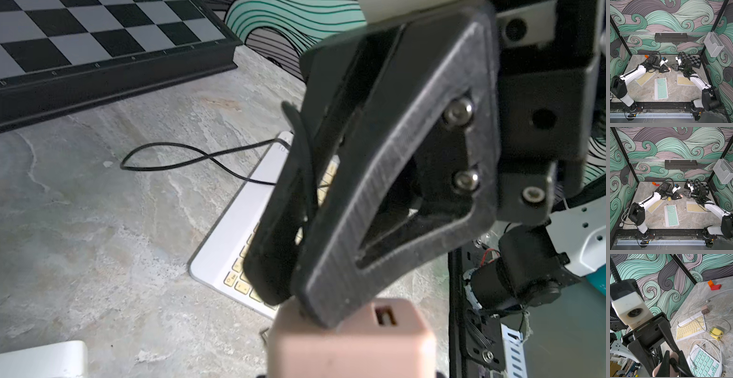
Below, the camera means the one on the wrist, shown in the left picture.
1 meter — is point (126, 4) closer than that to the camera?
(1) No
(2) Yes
2
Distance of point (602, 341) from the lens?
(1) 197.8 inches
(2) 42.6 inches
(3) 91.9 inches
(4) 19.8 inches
4
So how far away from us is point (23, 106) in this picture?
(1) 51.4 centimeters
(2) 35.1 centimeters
2
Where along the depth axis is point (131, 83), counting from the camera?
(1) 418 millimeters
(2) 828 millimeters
1
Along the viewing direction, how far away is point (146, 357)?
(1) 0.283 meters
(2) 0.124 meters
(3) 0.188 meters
1
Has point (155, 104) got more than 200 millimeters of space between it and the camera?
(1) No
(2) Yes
2
